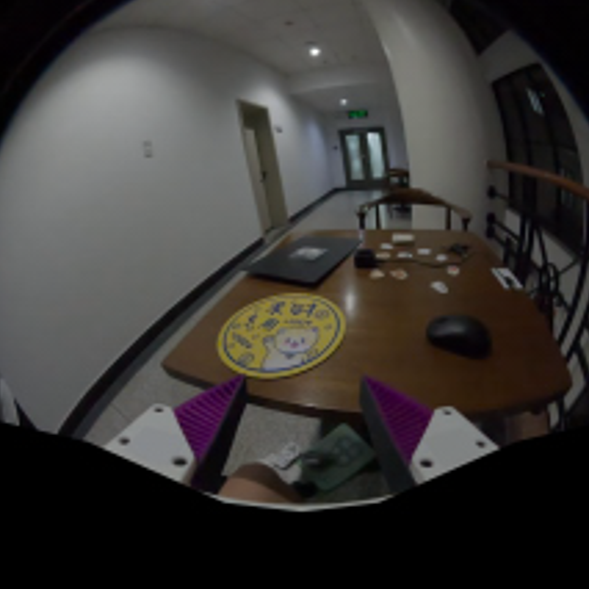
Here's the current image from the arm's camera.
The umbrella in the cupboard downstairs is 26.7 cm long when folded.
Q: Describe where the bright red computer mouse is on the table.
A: The computer mouse is black, not red, and it's on the right side of the table.
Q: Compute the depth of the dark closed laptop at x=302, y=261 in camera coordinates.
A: Estimated at 63.2 centimeters.
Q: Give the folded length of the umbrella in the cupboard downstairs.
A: 26.7 cm
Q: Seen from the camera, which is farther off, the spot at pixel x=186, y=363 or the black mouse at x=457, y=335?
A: Probably the spot at pixel x=186, y=363.
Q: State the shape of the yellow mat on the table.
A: Round
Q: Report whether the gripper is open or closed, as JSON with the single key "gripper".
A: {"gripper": "open"}
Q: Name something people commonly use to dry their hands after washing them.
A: A towel
